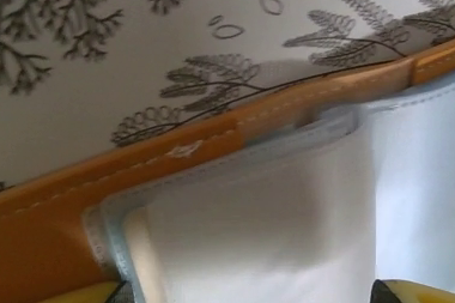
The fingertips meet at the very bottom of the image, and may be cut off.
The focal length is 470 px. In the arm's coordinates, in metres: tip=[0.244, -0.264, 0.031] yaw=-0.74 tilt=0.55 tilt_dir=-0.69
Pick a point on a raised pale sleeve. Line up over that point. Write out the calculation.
Raised pale sleeve: at (264, 250)
Spot straight below the gripper: (234, 279)
Error right in the image ≈ 0.007 m
Error up in the image ≈ 0.005 m
Image right, in the arm's axes = (cos(yaw), sin(yaw)) = (cos(-0.74), sin(-0.74)) = (0.738, -0.674)
Image up, in the arm's axes = (-sin(yaw), cos(yaw)) = (0.674, 0.738)
Move = error right * image right + error up * image up = 0.007 * (0.738, -0.674) + 0.005 * (0.674, 0.738) = (0.009, -0.001) m
Goal = tip + move = (0.244, -0.264) + (0.009, -0.001) = (0.253, -0.265) m
Length of the move = sqrt(0.009^2 + (-0.001)^2) = 0.009 m
Lined up before moving (within 0.02 m)? 0.009 < 0.02, so yes
